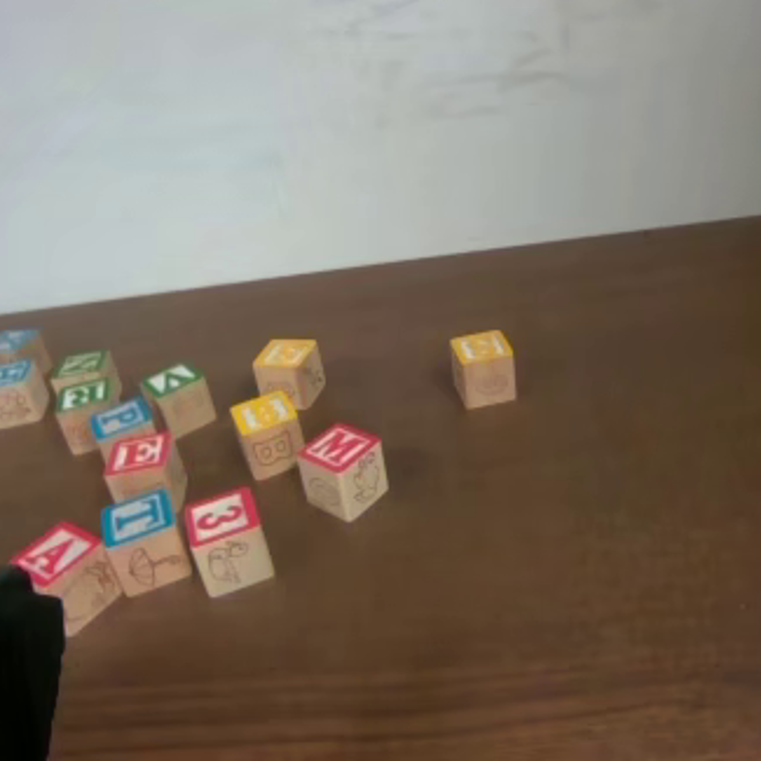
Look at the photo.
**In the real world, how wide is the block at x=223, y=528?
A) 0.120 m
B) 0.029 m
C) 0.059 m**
B

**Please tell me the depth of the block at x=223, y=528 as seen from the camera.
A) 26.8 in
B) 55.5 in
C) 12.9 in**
C

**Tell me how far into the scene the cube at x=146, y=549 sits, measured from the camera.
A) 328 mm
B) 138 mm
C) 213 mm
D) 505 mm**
A

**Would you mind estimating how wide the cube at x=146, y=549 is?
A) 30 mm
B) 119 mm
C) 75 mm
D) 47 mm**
A

